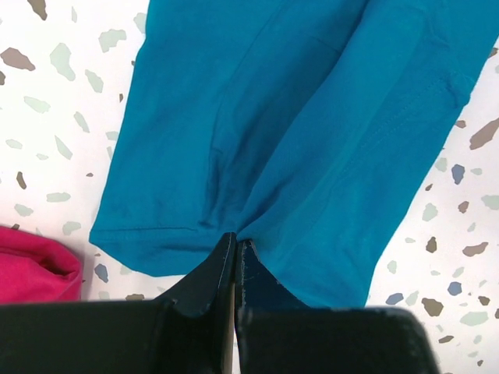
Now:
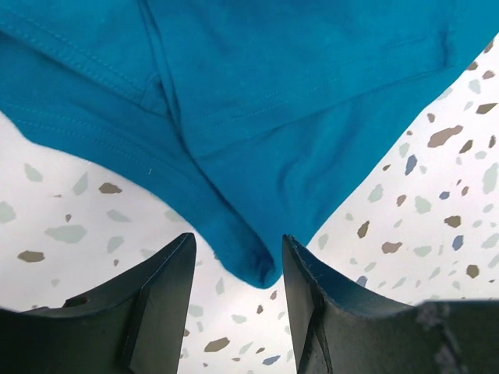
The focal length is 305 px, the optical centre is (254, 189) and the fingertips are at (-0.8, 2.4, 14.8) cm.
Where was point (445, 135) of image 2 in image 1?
[489, 131]
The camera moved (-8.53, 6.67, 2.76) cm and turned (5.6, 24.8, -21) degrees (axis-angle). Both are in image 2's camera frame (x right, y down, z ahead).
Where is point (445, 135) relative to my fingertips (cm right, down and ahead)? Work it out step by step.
Same point in image 1: (489, 131)
Lens distortion: small
Corrected for the turn = (489, 131) rotated by (-5.6, -24.8, 21) degrees = (324, 219)
Disparity in x = 324 - 445 = -121 px
Pixels from centre = 324 - 254 = 70 px
Depth = (focal length * move right - pixels from centre * move ahead) / disparity = (305 * (-8.53) - 70 * 2.76) / (-121) = (-2601.65 - 193.2) / (-121) = -2794.85 / (-121) = 23.1 cm
Right of the camera ≈ 14.7 cm
Down from the camera ≈ -4.1 cm
Offset = (right, down, depth) - fingertips = (14.7, -4.1, 23.1) - (-0.8, 2.4, 14.8) = (15.5, -6.5, 8.3) cm
Between the fingers? no
